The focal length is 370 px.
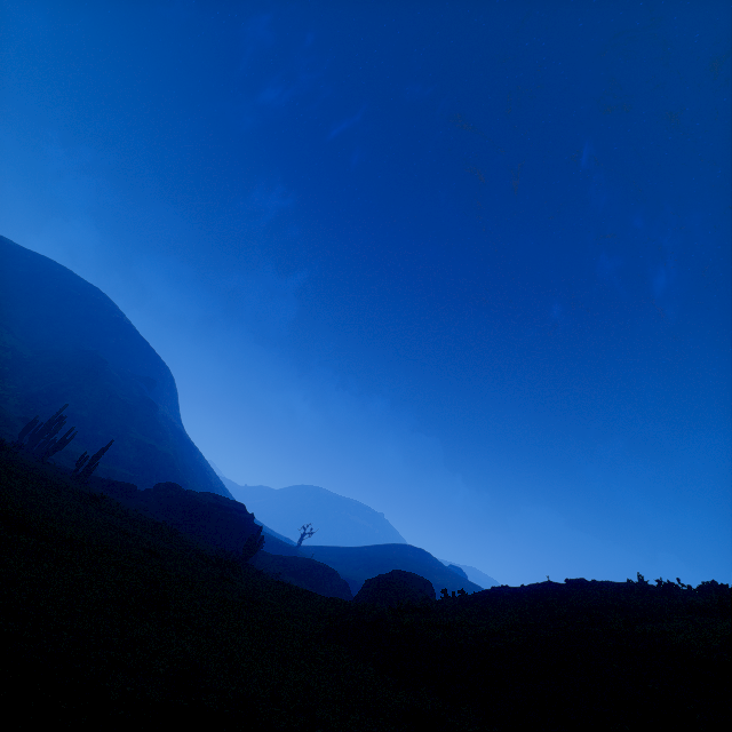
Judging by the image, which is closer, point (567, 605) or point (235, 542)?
point (567, 605)

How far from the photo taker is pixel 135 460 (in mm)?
67312

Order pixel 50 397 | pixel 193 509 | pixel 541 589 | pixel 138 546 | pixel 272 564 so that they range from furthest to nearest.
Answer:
pixel 50 397 > pixel 272 564 > pixel 193 509 > pixel 541 589 > pixel 138 546

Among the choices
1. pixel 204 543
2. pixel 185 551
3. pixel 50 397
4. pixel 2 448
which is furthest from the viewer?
pixel 50 397

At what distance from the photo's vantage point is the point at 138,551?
10.2 meters

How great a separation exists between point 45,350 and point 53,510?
89664 mm

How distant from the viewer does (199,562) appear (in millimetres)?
14359

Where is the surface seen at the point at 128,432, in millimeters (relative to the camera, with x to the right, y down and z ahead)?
(-46890, 13220, 72312)

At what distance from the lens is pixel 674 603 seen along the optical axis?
10.9 metres

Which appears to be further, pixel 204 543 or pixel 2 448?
pixel 204 543

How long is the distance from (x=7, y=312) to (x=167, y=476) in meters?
50.5

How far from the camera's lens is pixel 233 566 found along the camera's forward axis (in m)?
16.8

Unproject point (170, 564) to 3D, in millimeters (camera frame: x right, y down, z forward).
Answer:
(-5586, 5684, 10484)

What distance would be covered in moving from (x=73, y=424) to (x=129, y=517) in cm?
5815

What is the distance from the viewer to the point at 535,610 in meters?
11.7

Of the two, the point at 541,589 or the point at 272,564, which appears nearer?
the point at 541,589

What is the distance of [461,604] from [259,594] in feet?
24.0

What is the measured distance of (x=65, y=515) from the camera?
10164mm

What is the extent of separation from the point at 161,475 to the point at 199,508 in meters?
38.9

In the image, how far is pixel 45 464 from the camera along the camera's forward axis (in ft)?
95.3

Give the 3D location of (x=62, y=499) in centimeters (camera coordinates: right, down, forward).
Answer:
(-1106, 486, 1334)

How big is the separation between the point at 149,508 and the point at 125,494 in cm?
275

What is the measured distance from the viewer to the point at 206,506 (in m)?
39.3
